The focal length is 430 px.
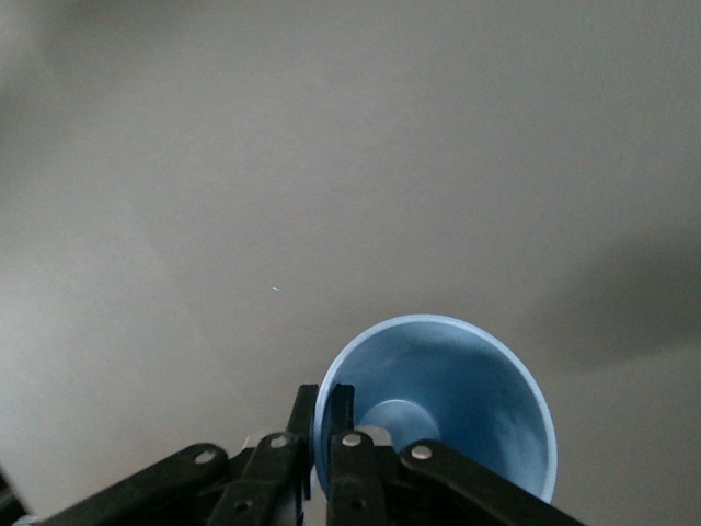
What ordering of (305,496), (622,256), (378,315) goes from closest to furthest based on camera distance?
1. (305,496)
2. (622,256)
3. (378,315)

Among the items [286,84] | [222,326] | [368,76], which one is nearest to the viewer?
[368,76]

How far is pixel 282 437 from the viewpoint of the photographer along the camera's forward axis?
120 millimetres

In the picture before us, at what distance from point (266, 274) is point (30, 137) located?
372 mm

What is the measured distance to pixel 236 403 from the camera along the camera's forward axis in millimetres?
549

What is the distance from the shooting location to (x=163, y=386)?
1.956 feet

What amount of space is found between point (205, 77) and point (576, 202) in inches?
14.12

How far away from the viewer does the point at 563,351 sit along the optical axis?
14.43 inches

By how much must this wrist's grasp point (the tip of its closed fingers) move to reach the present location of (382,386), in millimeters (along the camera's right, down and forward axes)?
(25, -1, 53)

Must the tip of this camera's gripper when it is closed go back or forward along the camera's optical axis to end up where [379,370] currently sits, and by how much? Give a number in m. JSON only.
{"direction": "forward", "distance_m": 0.037}

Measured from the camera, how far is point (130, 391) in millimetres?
631

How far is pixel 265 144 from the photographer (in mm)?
414

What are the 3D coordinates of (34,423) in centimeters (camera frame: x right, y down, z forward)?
(-59.3, 28.9, 78.2)

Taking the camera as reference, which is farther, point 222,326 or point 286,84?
point 222,326

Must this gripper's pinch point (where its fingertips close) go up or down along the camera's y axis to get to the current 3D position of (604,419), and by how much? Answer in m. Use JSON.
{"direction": "down", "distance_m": 0.071}

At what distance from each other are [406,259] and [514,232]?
0.097m

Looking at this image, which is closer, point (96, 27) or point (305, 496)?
point (305, 496)

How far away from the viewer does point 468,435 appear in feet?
0.651

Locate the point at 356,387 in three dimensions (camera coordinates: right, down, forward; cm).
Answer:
(0.1, 5.5, 19.5)

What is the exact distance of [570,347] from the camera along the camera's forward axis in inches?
14.32

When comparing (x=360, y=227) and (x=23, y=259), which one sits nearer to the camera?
(x=360, y=227)

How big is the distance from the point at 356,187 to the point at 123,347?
1.434 feet

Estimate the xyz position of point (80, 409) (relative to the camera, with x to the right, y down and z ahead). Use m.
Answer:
(-0.457, 0.236, 0.703)

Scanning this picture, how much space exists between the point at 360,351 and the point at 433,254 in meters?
0.231

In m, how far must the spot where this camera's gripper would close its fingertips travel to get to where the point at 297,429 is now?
0.038

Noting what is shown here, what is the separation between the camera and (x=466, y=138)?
343mm
